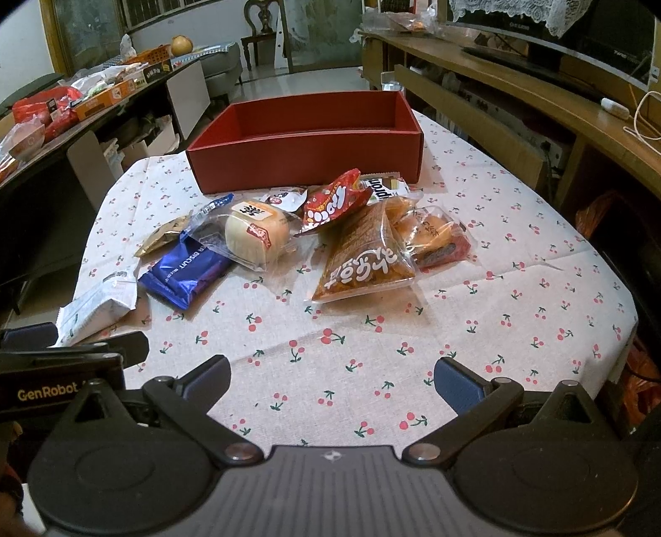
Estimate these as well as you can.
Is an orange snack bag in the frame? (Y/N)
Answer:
Y
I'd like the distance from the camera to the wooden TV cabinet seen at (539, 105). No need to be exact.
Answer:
31 cm
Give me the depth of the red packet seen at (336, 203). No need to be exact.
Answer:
29 cm
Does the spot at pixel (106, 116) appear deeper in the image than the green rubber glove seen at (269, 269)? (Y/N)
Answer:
No green rubber glove visible
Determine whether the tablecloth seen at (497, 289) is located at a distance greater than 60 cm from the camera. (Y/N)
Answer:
N
